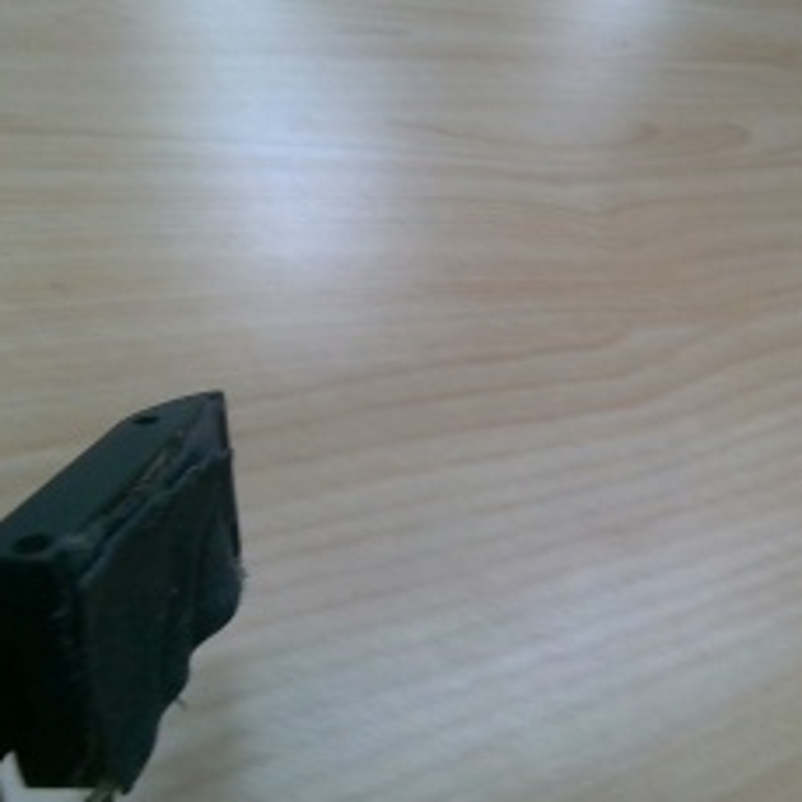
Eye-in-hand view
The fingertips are 4 cm off the table.
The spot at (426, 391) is 0 cm above the table.
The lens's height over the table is 12 cm.
